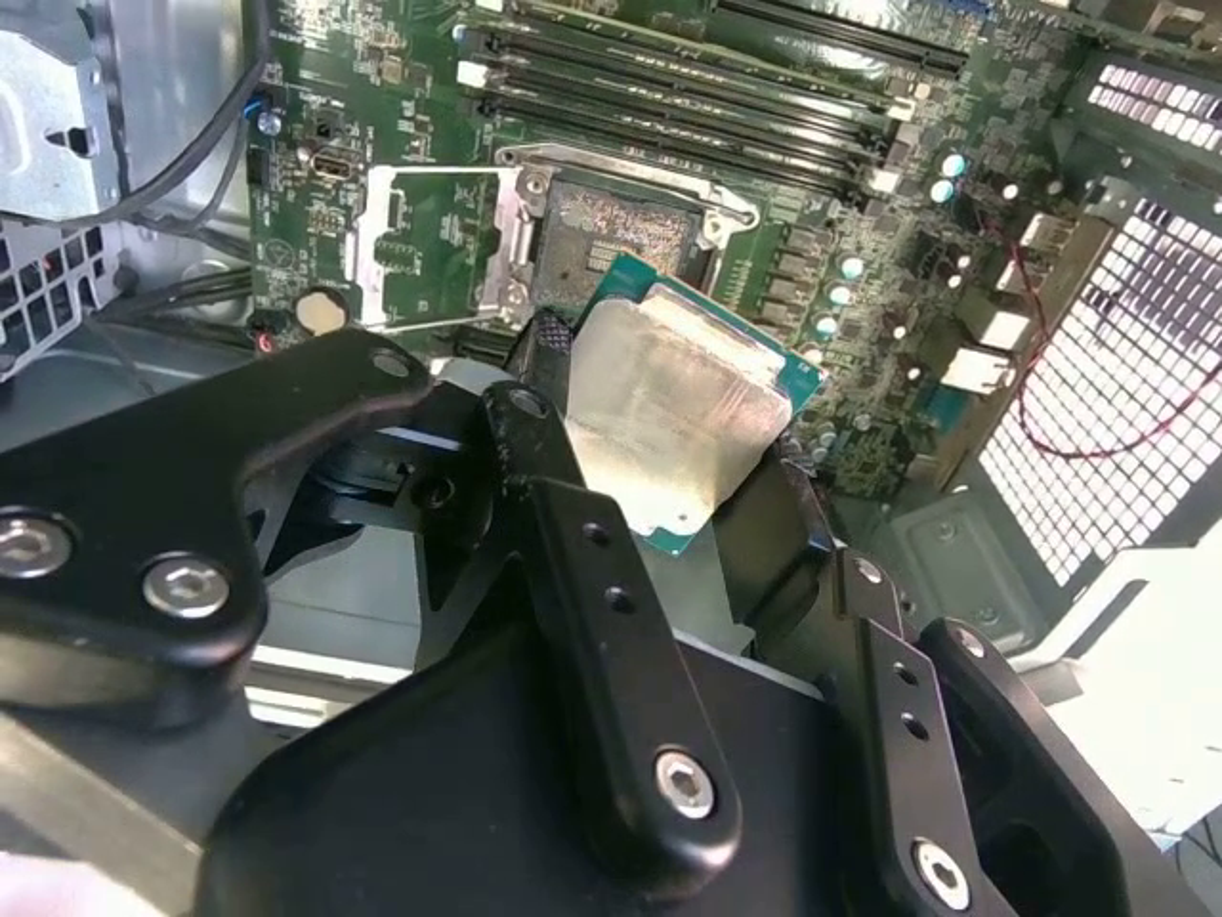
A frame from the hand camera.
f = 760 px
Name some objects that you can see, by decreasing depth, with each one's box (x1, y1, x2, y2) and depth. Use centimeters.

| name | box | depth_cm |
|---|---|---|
| black cable | [116, 313, 252, 353] | 33.9 |
| black cable | [191, 225, 252, 262] | 31.7 |
| black cable | [132, 120, 248, 241] | 31.2 |
| green motherboard | [248, 0, 1085, 499] | 28.1 |
| black cable | [53, 0, 271, 229] | 24.5 |

